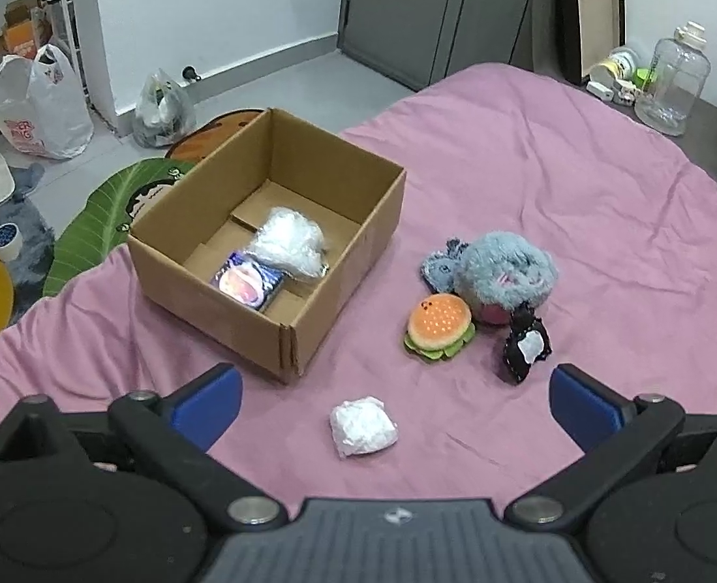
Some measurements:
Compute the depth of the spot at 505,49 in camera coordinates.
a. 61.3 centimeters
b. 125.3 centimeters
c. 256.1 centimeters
b
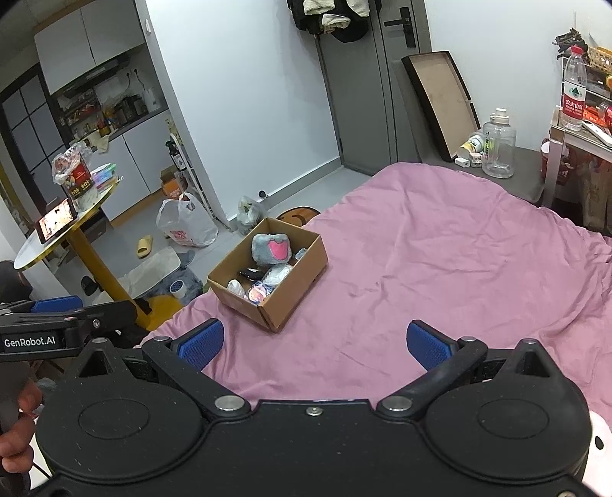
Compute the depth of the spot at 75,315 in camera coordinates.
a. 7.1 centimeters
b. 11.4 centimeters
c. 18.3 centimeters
b
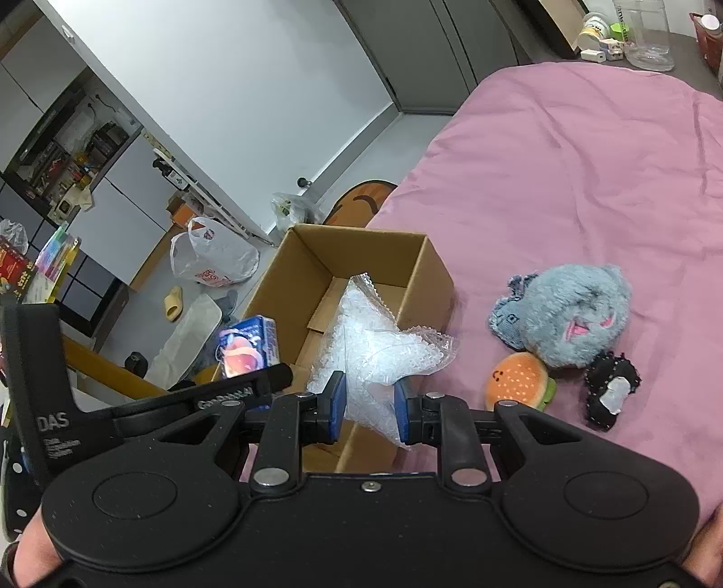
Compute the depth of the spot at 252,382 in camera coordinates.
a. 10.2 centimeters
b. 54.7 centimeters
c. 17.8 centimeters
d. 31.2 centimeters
c
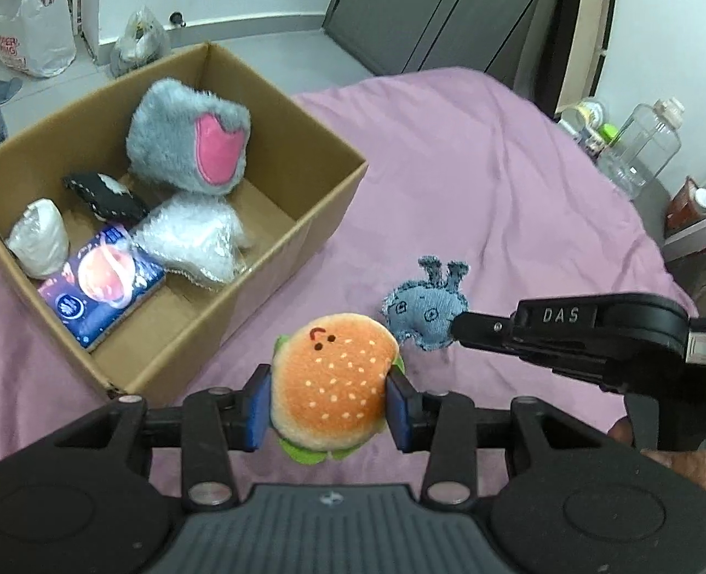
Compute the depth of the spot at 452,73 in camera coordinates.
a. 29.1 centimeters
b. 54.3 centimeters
b
